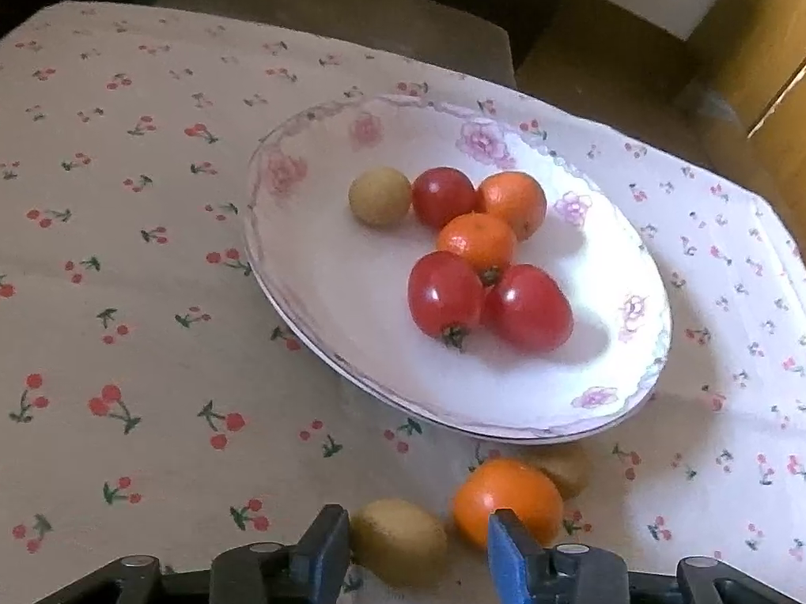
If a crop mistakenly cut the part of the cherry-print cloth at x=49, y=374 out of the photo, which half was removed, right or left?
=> Left
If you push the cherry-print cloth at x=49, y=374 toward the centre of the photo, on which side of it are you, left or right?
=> Left
